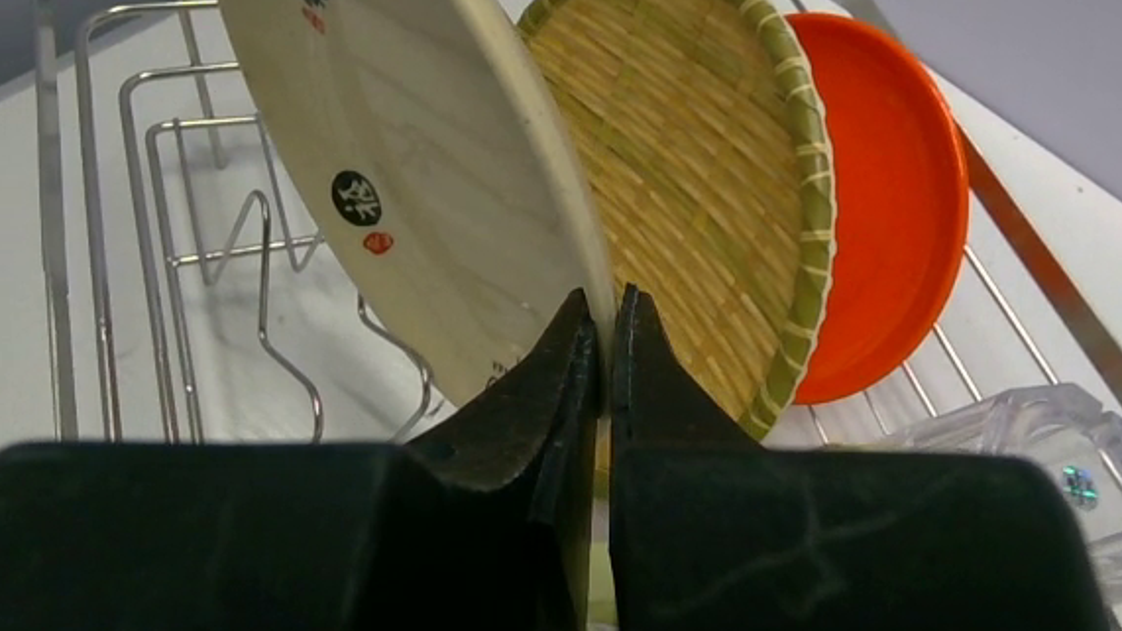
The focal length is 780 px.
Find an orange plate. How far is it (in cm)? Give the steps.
Position in the image: (900, 164)
Opposite edges: (876, 30), (884, 376)
Size in the image = sqrt((884 - 876)**2 + (376 - 30)**2) = 346 px
Actual size ~ 12.1 cm
Depth = focal length * actual size / size in the image = 780 * 12.1 / 346 = 27.3 cm
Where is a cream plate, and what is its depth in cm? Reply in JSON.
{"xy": [397, 89], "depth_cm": 18.1}
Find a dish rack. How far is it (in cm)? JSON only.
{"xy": [187, 199], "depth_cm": 31.4}
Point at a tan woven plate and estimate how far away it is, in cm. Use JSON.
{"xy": [676, 75], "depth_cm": 23.4}
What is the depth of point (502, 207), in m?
0.174
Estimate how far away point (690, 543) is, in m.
0.031
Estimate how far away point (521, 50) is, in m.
0.114
